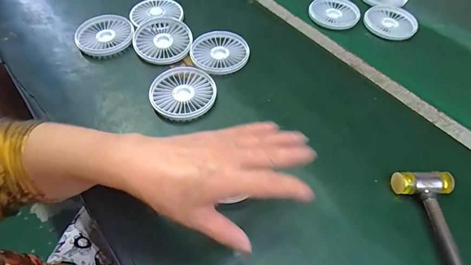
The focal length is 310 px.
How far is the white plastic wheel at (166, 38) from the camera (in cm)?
47.5
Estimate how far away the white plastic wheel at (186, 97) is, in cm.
42.2
